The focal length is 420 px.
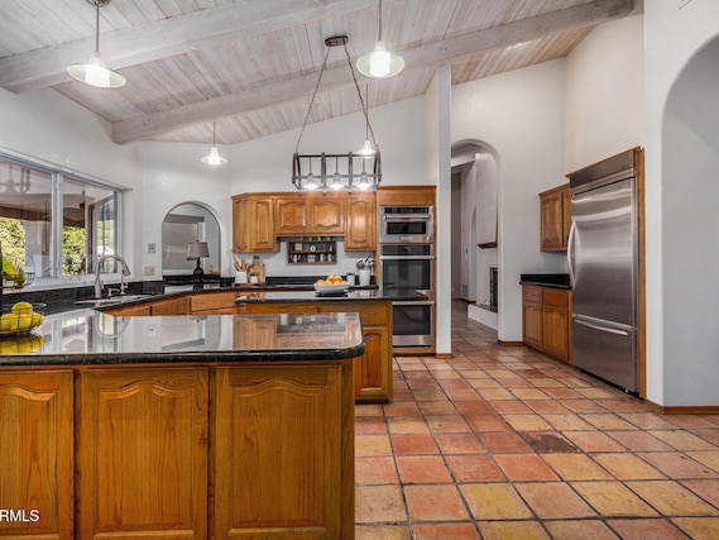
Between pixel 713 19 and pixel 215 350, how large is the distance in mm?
3716

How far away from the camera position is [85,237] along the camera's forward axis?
4431 mm

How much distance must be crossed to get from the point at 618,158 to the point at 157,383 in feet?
13.0

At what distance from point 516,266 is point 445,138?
2020mm

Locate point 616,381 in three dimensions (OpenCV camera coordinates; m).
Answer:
(2.29, 0.99, 3.75)

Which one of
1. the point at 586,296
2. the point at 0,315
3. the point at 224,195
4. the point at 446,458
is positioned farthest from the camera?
the point at 224,195

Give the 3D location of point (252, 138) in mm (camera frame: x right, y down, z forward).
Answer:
(-1559, -1904, 6006)

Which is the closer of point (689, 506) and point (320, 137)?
point (689, 506)

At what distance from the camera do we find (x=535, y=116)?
225 inches

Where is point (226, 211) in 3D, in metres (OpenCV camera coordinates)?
(-1.93, -0.84, 6.02)

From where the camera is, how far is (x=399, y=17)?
3676 mm

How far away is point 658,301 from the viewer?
3254 millimetres

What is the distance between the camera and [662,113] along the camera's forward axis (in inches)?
127

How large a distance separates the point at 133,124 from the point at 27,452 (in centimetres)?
406

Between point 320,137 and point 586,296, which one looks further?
point 320,137

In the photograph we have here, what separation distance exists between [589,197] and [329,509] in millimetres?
3861

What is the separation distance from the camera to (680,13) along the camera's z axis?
3069 mm

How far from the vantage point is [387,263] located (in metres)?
5.31

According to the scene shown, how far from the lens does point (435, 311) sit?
17.0ft

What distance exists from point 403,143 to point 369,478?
470 cm

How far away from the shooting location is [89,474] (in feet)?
4.81

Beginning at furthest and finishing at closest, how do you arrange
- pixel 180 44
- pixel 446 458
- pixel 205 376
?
pixel 180 44 → pixel 446 458 → pixel 205 376

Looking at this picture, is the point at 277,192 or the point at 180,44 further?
the point at 277,192
